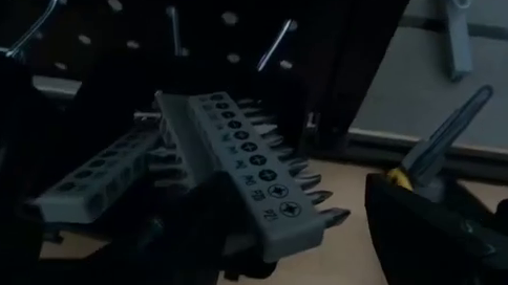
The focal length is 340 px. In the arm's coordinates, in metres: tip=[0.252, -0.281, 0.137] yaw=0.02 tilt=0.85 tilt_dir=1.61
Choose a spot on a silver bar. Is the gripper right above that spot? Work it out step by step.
Silver bar: pixel (286, 28)
Going straight down, the gripper lands at: (298, 182)
Error right in the image ~ -0.001 m
Error up in the image ~ 0.093 m
Image right, in the arm's axes = (cos(yaw), sin(yaw)) = (cos(0.02), sin(0.02)) = (1.000, 0.020)
Image up, in the arm's axes = (-sin(yaw), cos(yaw)) = (-0.020, 1.000)
Move = error right * image right + error up * image up = -0.001 * (1.000, 0.020) + 0.093 * (-0.020, 1.000) = (-0.003, 0.093) m
New position = tip + move = (0.252, -0.281) + (-0.003, 0.093) = (0.249, -0.188) m
Distance to move = sqrt((-0.003)**2 + 0.093**2) = 0.093 m
Lined up (within 0.02 m)? 0.093 >= 0.02, so no
